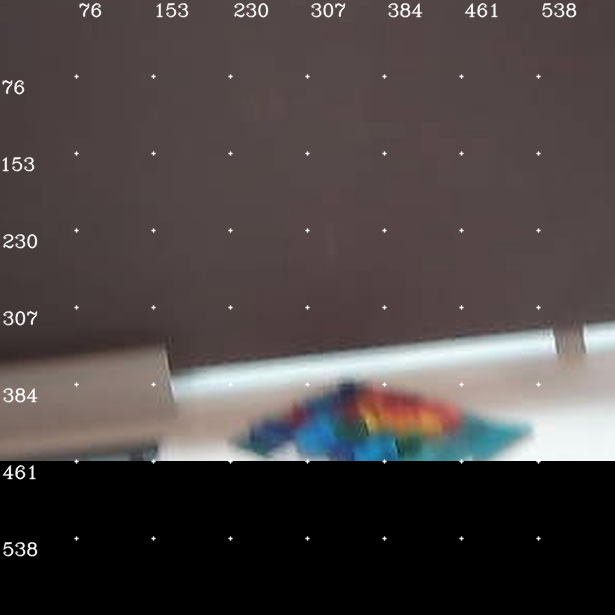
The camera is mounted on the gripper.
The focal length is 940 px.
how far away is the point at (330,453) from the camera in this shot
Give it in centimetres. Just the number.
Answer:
62.2
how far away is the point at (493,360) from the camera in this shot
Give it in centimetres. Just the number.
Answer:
76.9
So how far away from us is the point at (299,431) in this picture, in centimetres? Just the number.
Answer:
66.1
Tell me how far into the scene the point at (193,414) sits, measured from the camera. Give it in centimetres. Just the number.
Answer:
74.2
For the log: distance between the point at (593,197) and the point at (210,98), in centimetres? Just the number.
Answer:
30.4
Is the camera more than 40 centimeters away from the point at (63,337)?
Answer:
Yes
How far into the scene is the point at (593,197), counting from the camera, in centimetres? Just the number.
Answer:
72.4
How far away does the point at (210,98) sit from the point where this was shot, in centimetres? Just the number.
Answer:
71.5
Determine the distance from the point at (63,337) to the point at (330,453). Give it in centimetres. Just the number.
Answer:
26.5
